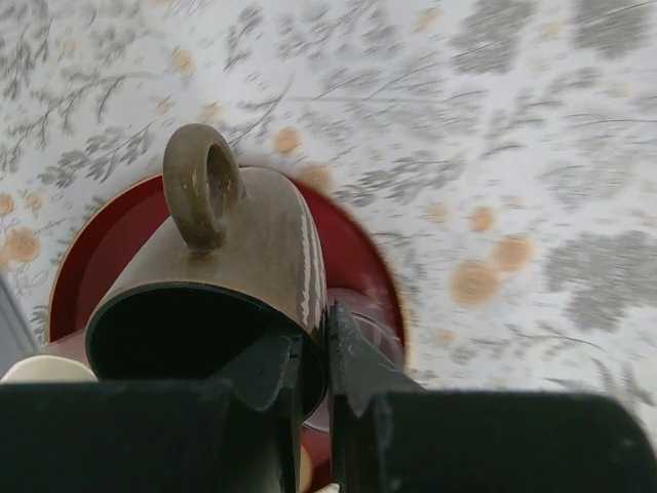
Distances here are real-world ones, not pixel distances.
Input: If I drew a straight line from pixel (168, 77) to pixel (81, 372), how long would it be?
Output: 23.5 cm
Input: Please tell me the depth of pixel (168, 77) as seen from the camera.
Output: 35.8 cm
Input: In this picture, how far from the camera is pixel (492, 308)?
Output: 37.9 cm
